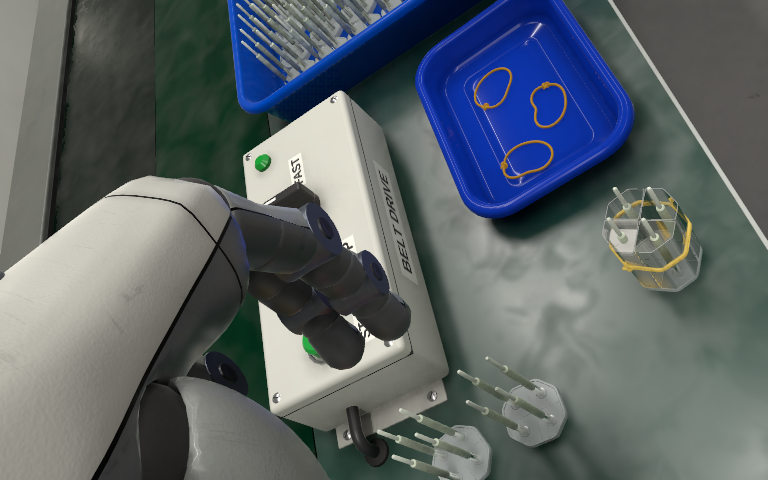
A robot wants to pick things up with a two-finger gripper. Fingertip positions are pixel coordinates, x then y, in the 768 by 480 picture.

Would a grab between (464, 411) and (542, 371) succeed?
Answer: Yes

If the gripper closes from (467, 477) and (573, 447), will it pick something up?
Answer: No

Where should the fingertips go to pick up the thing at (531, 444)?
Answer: [[481, 438], [526, 354]]

